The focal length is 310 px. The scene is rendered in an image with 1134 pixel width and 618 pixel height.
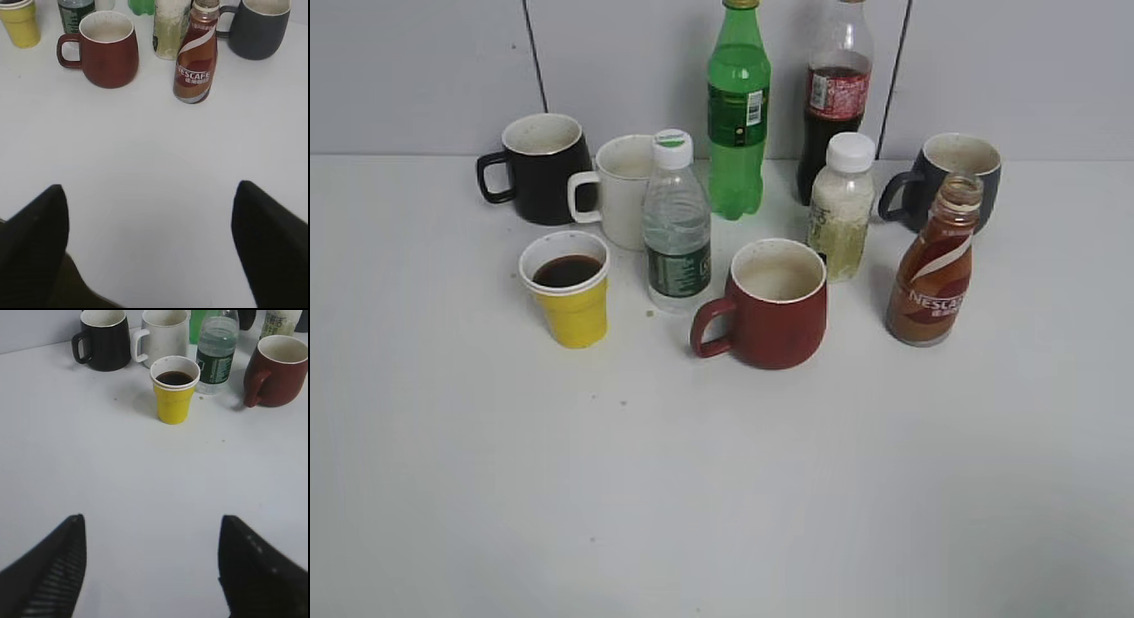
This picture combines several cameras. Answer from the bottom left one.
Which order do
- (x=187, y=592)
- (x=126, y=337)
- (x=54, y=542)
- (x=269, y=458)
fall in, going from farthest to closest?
(x=126, y=337) > (x=269, y=458) > (x=187, y=592) > (x=54, y=542)

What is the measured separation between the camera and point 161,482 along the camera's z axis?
0.422 metres

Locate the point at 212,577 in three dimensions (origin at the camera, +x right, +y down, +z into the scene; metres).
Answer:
(0.062, 0.121, 0.345)

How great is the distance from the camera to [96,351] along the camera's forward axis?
0.552 m

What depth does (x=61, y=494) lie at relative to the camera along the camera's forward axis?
409 mm

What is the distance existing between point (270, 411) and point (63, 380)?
1.179 ft

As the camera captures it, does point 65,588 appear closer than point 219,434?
Yes

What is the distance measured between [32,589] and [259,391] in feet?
1.606

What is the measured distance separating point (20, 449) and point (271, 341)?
42.1cm

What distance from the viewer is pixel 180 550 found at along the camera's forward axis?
0.363 meters

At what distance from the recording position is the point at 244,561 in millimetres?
96

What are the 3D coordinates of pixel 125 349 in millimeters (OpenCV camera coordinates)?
(-51, -208, 568)

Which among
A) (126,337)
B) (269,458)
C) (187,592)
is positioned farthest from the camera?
(126,337)

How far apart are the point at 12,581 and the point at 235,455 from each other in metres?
0.410

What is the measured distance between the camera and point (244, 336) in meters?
0.654

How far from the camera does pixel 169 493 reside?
1.351ft

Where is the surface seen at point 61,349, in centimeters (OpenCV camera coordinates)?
(-18.5, -22.9, 62.5)

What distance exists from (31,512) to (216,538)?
0.227 metres

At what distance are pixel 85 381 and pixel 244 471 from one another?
31.9cm

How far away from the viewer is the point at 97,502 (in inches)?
15.81

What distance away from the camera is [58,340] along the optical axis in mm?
641

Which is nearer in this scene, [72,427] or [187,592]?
[187,592]

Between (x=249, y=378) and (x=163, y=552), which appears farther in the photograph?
(x=249, y=378)
